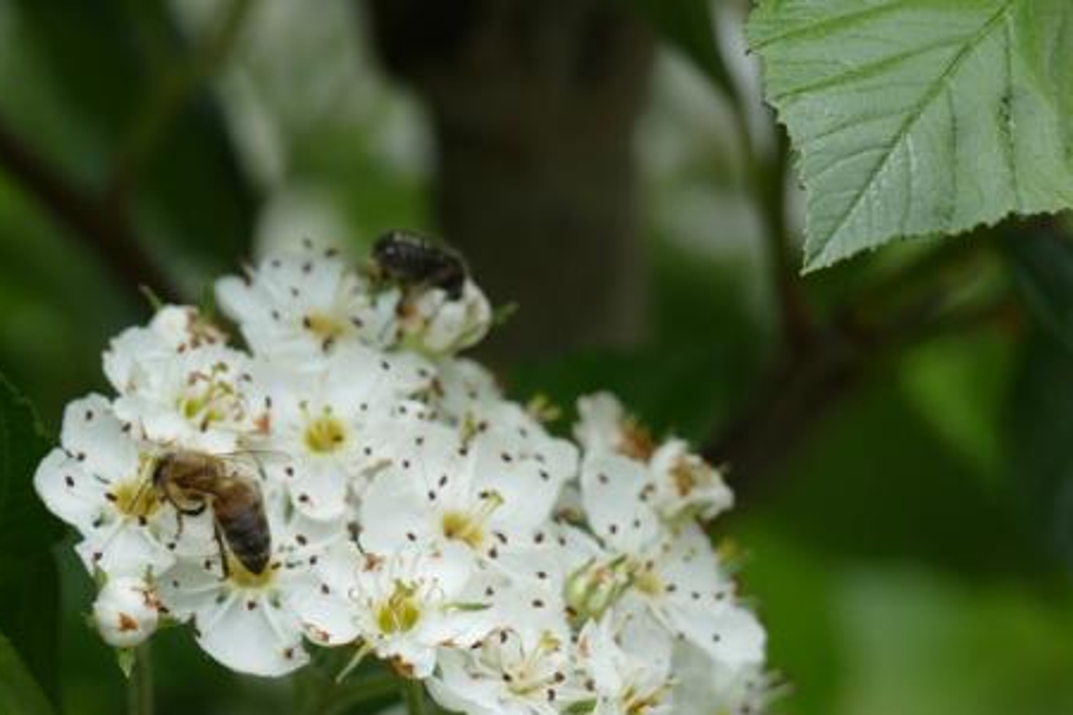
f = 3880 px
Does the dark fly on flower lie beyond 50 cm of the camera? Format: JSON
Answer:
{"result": false}
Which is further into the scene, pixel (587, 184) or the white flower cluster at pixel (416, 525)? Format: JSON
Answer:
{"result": "pixel (587, 184)"}
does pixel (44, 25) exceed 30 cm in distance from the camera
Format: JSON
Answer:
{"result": true}
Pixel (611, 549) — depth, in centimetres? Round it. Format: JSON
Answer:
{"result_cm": 34}
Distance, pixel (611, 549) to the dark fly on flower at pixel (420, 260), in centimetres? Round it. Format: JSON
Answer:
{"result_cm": 3}
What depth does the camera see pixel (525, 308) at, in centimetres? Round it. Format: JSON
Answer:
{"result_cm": 46}
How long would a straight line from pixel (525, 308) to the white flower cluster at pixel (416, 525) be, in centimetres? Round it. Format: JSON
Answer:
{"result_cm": 13}
